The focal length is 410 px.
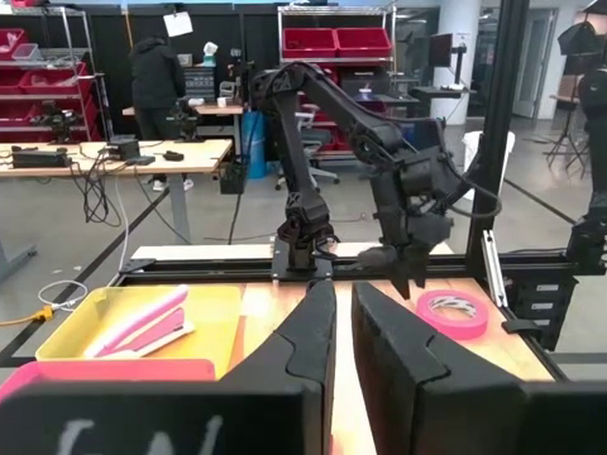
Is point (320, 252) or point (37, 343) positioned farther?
point (37, 343)

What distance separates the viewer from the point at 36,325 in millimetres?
2165

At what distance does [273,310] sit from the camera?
74.9 cm

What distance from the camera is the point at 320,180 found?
416.4 cm

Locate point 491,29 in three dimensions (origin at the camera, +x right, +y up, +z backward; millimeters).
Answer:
(1718, 1810, -3711)

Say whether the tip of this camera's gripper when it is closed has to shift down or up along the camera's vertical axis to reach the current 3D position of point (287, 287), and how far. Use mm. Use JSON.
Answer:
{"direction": "down", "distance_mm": 100}

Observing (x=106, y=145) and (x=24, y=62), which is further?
(x=24, y=62)

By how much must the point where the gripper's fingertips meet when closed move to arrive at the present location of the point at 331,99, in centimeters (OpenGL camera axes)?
(3.5, 23.1, -56.4)

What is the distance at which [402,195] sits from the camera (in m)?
0.639

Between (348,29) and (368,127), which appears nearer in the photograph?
(368,127)

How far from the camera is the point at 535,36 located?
4955 mm

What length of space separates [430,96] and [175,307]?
11.130ft

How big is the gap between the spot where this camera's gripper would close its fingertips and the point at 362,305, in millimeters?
20

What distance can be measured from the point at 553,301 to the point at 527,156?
4.780 meters

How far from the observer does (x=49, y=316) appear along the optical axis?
2.218 metres

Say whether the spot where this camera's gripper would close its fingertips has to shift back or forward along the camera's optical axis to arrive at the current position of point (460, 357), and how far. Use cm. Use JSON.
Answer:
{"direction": "back", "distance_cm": 4.5}

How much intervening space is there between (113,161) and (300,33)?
2.388 metres

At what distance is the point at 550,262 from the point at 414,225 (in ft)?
1.401

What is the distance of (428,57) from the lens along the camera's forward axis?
3.777 m

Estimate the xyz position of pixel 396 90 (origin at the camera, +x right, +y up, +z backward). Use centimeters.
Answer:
(83.9, 123.7, -369.0)

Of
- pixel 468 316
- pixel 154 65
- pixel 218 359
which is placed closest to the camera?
pixel 218 359

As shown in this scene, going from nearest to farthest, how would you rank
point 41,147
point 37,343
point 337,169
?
point 37,343 < point 41,147 < point 337,169

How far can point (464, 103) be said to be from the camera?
3652 mm

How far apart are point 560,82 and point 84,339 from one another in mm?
5848

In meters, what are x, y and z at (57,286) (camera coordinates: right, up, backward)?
(-1.513, -0.362, -2.514)

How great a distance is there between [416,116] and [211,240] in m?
2.102

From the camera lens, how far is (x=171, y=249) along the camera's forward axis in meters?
0.982
